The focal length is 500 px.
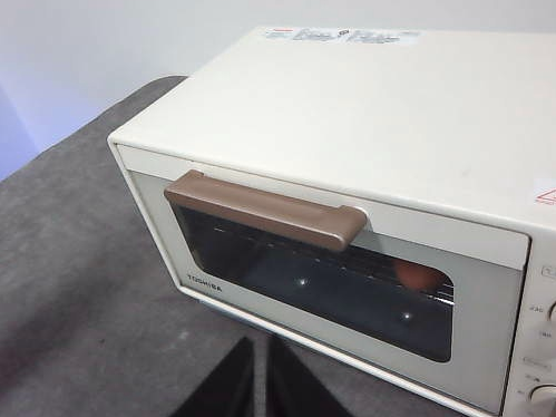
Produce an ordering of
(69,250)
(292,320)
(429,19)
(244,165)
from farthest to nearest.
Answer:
(429,19)
(69,250)
(292,320)
(244,165)

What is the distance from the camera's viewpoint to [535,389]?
0.960 feet

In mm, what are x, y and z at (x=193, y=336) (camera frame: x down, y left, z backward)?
(122, 81, -473)

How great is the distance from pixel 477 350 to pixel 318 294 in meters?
0.179

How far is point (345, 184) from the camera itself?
278mm

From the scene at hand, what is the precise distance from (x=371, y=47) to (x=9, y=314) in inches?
18.34

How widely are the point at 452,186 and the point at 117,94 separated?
1011 millimetres

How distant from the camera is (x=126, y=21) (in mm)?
974

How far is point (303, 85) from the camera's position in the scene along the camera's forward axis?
1.262 feet

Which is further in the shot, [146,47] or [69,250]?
[146,47]

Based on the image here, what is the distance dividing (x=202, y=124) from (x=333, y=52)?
0.132 metres

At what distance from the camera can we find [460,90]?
332mm

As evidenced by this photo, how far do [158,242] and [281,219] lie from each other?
206 millimetres

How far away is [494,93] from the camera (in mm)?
322

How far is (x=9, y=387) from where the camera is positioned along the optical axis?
0.464m

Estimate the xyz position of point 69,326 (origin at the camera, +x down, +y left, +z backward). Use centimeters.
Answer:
(12.3, 21.7, -51.3)

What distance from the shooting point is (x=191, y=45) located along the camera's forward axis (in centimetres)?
92.1

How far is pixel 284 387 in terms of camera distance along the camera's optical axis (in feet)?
0.300

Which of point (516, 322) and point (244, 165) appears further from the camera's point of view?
point (244, 165)

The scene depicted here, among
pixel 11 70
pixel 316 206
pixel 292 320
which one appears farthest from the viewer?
pixel 11 70

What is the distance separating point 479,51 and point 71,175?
2.005 ft

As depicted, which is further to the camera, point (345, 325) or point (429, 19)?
point (429, 19)

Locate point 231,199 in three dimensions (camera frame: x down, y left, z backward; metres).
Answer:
(-0.006, 0.029, -0.312)
